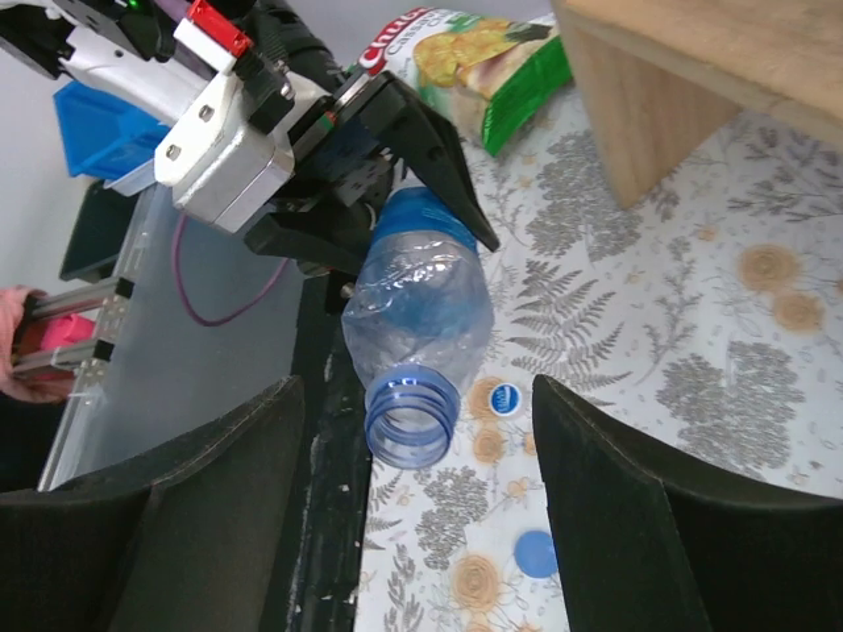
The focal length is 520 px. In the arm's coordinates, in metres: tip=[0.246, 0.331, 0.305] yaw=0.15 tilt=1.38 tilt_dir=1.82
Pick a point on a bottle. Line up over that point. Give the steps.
Bottle: at (416, 316)
Spot straight below the gripper: (608, 511)
Offset right in the image ≈ -0.020 m
Offset up in the image ≈ 0.044 m
Image right, in the arm's axes = (cos(yaw), sin(yaw)) = (cos(0.15), sin(0.15)) = (0.989, 0.149)
Image up, in the arm's axes = (-sin(yaw), cos(yaw)) = (-0.149, 0.989)
Move = offset right × image right + offset up × image up = -0.020 × (0.989, 0.149) + 0.044 × (-0.149, 0.989) = (-0.026, 0.041) m
Target = tip + move = (0.246, 0.331) + (-0.026, 0.041) = (0.220, 0.372) m
Distance to move = √((-0.026)² + 0.041²) = 0.049 m
Lined up before moving (within 0.02 m)? 0.049 ≥ 0.02, so no
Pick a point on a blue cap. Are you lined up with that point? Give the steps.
Blue cap: at (534, 547)
Spot straight below the gripper: (608, 511)
Offset right in the image ≈ -0.058 m
Offset up in the image ≈ -0.023 m
Image right, in the arm's axes = (cos(yaw), sin(yaw)) = (cos(0.15), sin(0.15)) = (0.989, 0.149)
Image up, in the arm's axes = (-sin(yaw), cos(yaw)) = (-0.149, 0.989)
Move = offset right × image right + offset up × image up = -0.058 × (0.989, 0.149) + (-0.023) × (-0.149, 0.989) = (-0.054, -0.031) m
Target = tip + move = (0.246, 0.331) + (-0.054, -0.031) = (0.192, 0.300) m
Distance to move = √((-0.054)² + (-0.031)²) = 0.062 m
Lined up (within 0.02 m)? 0.062 ≥ 0.02, so no
